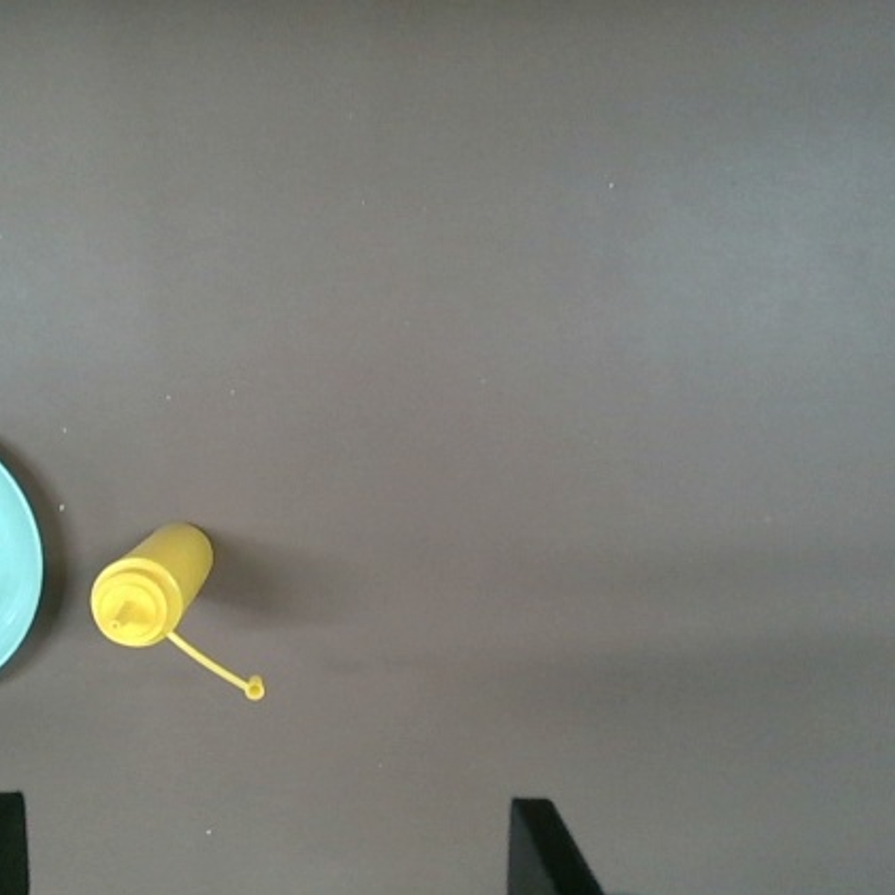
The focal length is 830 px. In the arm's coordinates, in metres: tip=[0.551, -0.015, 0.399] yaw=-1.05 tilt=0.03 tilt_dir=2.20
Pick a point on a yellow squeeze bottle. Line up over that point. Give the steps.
Yellow squeeze bottle: at (145, 591)
Spot straight below the gripper: (326, 532)
Gap right in the image ≈ -0.088 m
Gap up in the image ≈ -0.008 m
Image right, in the arm's axes = (cos(yaw), sin(yaw)) = (cos(-1.05), sin(-1.05)) = (0.498, -0.867)
Image up, in the arm's axes = (-sin(yaw), cos(yaw)) = (0.867, 0.498)
Move = gap right × image right + gap up × image up = -0.088 × (0.498, -0.867) + (-0.008) × (0.867, 0.498) = (-0.051, 0.072) m
Target = tip + move = (0.551, -0.015) + (-0.051, 0.072) = (0.500, 0.057) m
Distance to move = √((-0.051)² + 0.072²) = 0.088 m
Lined up to begin with (within 0.02 m)? 0.088 ≥ 0.02, so no
